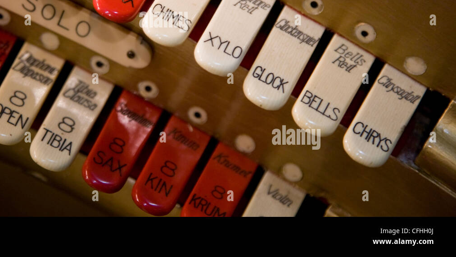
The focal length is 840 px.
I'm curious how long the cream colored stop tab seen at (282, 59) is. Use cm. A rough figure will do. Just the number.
3
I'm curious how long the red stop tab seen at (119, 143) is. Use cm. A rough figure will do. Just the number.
4
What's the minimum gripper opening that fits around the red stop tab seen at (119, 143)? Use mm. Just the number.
16
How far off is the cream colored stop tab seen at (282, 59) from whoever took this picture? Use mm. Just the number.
284
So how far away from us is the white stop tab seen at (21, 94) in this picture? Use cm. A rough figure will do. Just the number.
31
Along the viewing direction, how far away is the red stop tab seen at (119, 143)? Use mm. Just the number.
312
